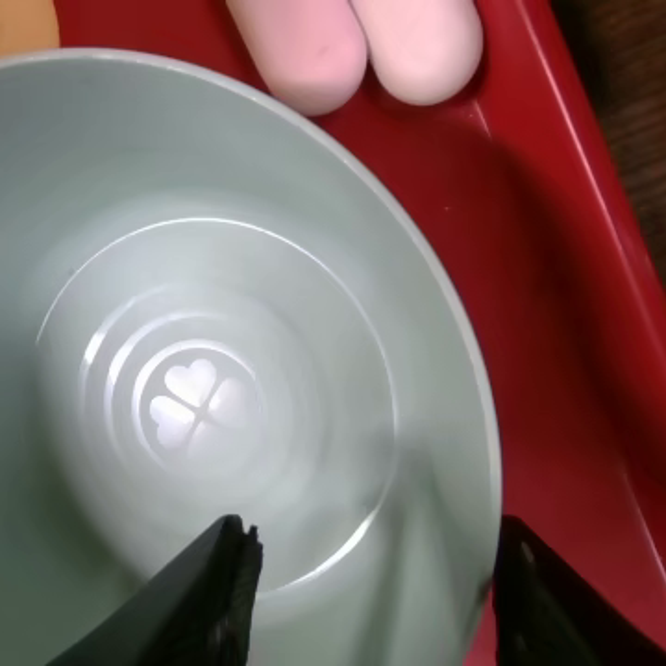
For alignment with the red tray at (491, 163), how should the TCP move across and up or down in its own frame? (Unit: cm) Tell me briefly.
Move 2.4 cm to the right and 5.0 cm up.
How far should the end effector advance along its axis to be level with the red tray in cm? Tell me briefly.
5.3 cm in the pointing direction.
